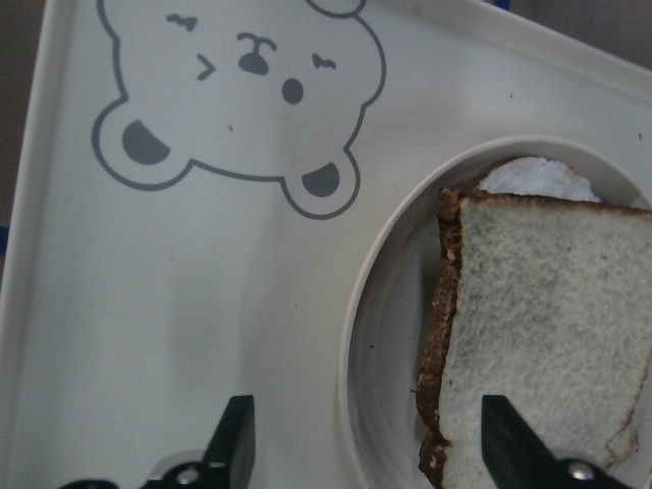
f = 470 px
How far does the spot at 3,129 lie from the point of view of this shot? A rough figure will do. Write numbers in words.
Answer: One hundred sixty-one millimetres
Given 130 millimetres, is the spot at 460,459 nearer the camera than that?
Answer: No
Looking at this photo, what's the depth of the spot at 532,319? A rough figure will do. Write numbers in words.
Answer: One hundred ninety-seven millimetres
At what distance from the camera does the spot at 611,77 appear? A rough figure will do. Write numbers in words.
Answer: Two hundred fifty millimetres
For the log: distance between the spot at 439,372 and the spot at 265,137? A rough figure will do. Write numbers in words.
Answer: One hundred nineteen millimetres
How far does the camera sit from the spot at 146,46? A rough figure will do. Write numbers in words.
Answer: One hundred seventy-six millimetres
